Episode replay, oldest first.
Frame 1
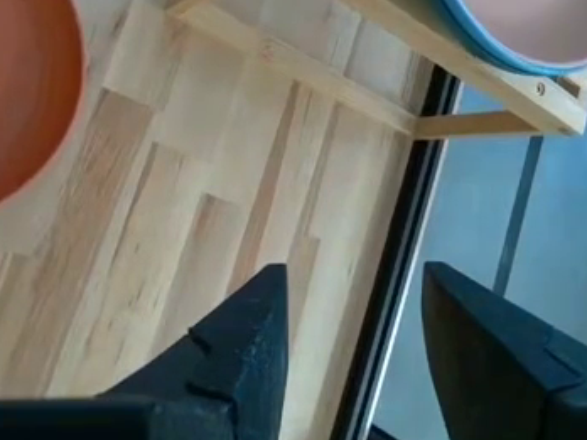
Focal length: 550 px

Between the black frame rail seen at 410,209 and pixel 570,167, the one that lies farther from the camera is pixel 570,167.
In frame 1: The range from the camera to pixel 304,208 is four hundred fifty-six millimetres.
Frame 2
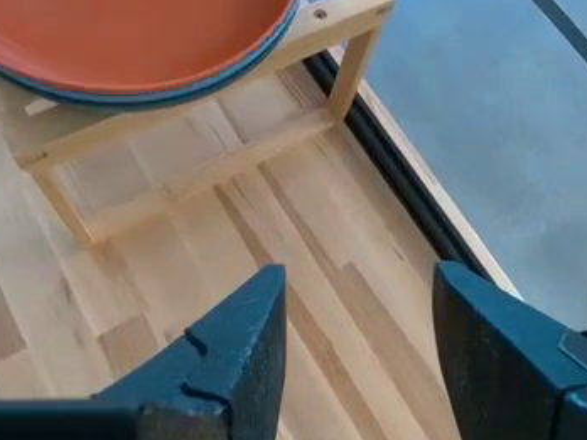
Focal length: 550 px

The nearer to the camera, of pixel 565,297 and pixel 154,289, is pixel 154,289.
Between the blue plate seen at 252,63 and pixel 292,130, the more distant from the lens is pixel 292,130.
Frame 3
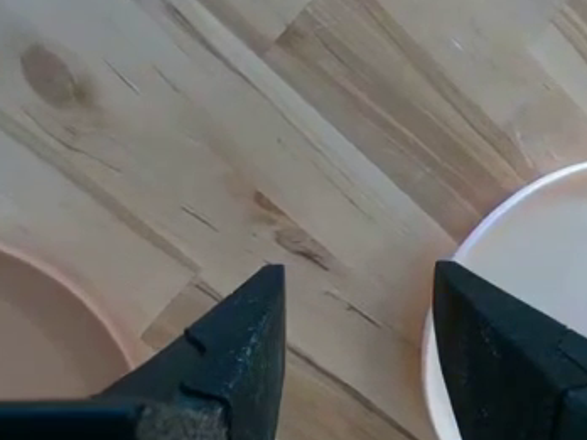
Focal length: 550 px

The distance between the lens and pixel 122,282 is two hundred fifty-one millimetres.
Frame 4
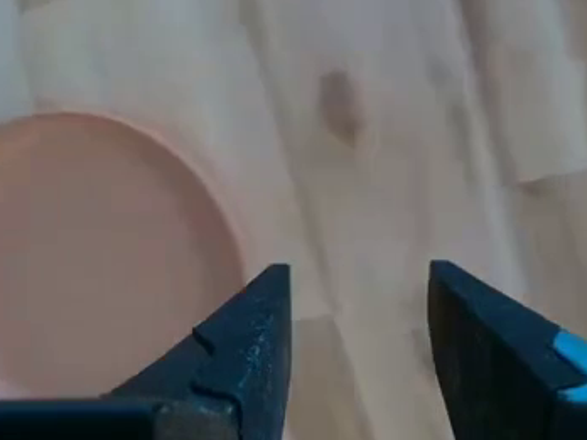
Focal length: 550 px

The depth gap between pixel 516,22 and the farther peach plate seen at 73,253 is fifty-nine millimetres.
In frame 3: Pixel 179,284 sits two hundred fifty-four millimetres from the camera.
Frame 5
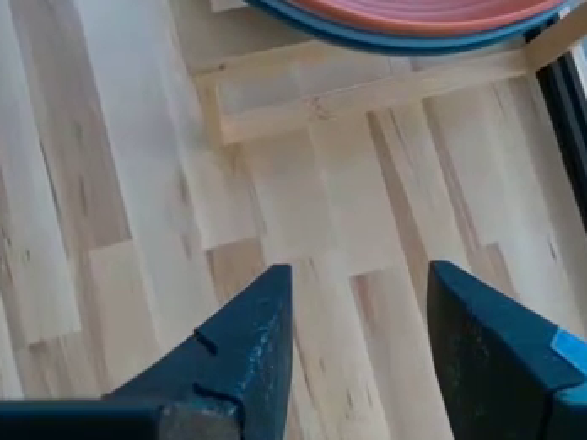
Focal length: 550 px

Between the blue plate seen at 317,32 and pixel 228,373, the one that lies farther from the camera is the blue plate seen at 317,32.
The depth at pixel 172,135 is three hundred seventy-eight millimetres.
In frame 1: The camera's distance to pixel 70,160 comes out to three hundred fifty-eight millimetres.
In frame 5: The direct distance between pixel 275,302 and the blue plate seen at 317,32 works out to one hundred twenty-five millimetres.
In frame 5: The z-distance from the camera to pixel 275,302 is eighty-six millimetres.
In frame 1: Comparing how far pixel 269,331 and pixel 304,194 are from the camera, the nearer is pixel 269,331.
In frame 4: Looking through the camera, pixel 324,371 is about two hundred eighty-four millimetres away.
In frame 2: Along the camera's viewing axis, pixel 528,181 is one thousand five hundred forty-two millimetres out.
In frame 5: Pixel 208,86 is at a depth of two hundred forty-seven millimetres.
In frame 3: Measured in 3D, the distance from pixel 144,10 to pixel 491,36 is one hundred fifty-five millimetres.
